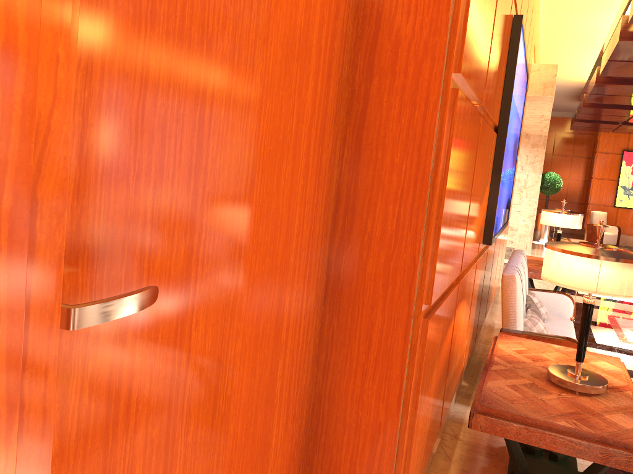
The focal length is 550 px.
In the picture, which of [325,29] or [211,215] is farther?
[325,29]

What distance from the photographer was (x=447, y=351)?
2562mm

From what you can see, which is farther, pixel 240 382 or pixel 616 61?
pixel 616 61

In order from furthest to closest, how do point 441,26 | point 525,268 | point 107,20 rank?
point 525,268 > point 441,26 > point 107,20

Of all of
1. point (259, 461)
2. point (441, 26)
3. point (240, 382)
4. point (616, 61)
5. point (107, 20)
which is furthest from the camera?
point (616, 61)

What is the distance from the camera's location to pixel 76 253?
872 millimetres

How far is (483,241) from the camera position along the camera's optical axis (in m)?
3.54

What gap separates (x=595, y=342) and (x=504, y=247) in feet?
4.99

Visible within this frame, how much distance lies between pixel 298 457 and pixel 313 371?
0.31 metres

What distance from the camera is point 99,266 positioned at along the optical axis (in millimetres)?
921

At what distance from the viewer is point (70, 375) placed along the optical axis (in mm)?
893

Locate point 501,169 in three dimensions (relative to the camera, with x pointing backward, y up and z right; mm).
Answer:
(-3477, 291, 1171)

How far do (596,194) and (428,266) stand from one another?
17116 mm

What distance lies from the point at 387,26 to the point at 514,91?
2168mm

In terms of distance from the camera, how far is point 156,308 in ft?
3.55

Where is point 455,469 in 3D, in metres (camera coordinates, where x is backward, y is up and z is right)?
(-2.91, -1.36, 0.74)

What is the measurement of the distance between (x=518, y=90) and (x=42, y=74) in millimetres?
4239

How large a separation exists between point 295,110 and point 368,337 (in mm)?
852

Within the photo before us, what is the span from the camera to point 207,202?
3.93 feet

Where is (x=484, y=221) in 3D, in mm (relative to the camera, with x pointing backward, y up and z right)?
(-3508, -39, 1079)

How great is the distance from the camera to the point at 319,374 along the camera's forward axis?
200cm

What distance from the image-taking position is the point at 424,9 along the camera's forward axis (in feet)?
5.87

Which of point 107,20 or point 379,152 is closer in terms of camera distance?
point 107,20
